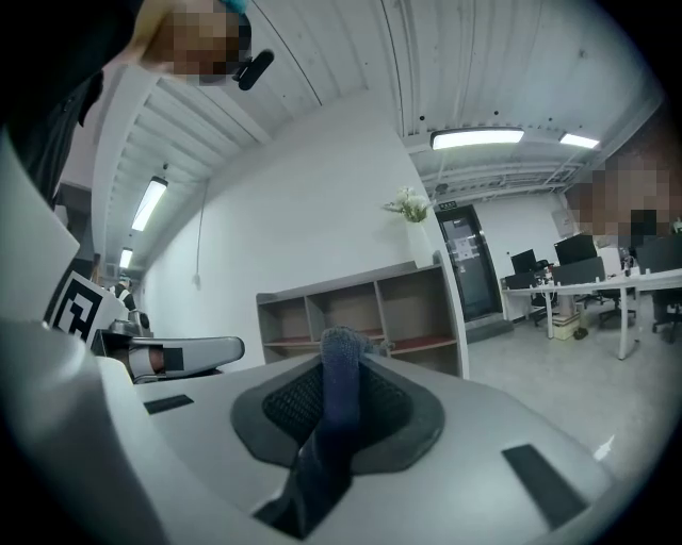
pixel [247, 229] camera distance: 101.5 centimeters
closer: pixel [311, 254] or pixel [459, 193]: pixel [311, 254]
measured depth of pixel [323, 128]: 94.0 centimeters
